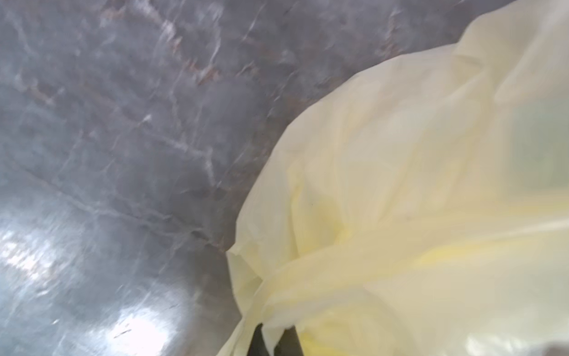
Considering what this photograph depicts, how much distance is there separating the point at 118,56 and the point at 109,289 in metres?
0.080

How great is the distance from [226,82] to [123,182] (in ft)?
0.174

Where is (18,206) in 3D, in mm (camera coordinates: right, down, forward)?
(-89, 9, 100)

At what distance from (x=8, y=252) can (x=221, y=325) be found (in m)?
0.082

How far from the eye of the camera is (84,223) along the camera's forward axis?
0.356ft

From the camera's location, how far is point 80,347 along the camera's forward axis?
0.373 feet

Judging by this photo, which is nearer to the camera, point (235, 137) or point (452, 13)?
point (235, 137)

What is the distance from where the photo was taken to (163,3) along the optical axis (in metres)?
0.109

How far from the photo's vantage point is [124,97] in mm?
108

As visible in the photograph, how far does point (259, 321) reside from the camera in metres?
0.091

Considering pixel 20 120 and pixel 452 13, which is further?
pixel 452 13

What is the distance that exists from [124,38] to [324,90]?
0.271ft

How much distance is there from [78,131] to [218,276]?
0.074 meters

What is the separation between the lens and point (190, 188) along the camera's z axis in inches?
4.81

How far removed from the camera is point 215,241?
0.129 meters

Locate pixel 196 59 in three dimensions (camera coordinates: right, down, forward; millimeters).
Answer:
(-34, -43, 116)

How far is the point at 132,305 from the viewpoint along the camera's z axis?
0.390 ft

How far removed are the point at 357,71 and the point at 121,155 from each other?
0.108 metres

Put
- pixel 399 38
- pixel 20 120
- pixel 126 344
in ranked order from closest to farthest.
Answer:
1. pixel 20 120
2. pixel 126 344
3. pixel 399 38

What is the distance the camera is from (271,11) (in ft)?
0.412

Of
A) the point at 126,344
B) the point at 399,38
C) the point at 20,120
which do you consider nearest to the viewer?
the point at 20,120

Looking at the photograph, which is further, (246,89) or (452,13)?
(452,13)

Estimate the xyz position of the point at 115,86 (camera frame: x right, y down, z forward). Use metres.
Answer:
(-0.060, -0.031, 0.107)
